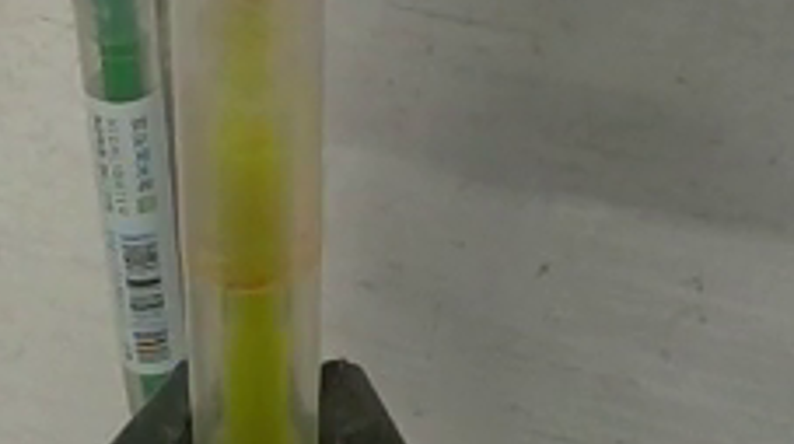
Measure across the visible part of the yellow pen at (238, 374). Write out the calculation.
True size ~ 1.0 cm
Opposite edges: (190, 374), (316, 374)
Size in the image = 316 - 190 = 126 px
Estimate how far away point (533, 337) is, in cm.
18.0
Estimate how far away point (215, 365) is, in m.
0.112
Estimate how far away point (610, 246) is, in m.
0.166
